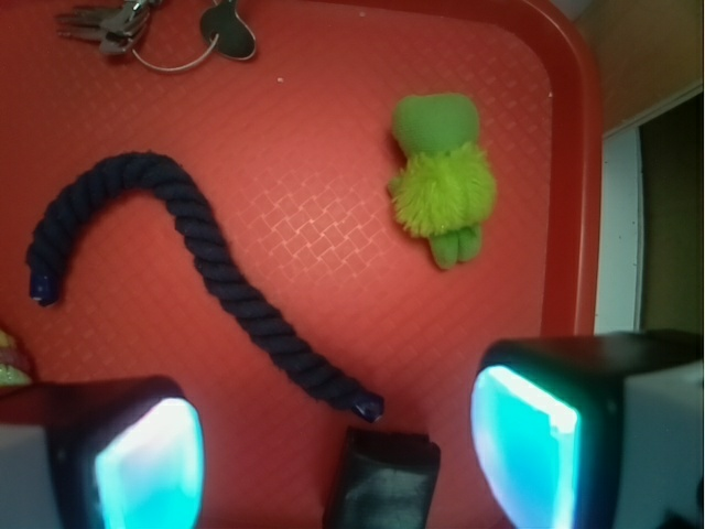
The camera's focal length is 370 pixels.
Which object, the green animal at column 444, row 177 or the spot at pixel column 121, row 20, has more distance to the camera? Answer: the spot at pixel column 121, row 20
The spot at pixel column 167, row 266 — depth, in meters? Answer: approximately 0.175 m
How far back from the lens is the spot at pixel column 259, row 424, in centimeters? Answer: approximately 17.2 cm
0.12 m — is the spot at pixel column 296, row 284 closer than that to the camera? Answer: no
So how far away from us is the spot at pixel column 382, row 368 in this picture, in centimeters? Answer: approximately 17.4 cm
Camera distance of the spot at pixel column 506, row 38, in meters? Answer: approximately 0.183 m
